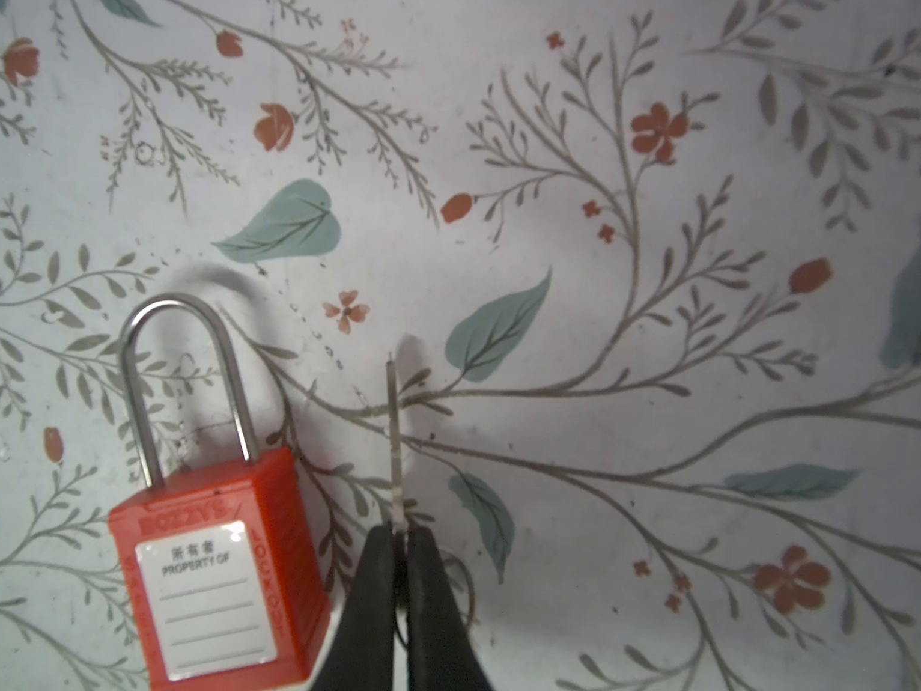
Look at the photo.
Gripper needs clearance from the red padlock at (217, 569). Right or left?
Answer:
right
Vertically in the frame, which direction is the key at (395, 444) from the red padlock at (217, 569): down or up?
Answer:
up
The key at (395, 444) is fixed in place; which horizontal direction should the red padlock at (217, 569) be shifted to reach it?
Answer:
right
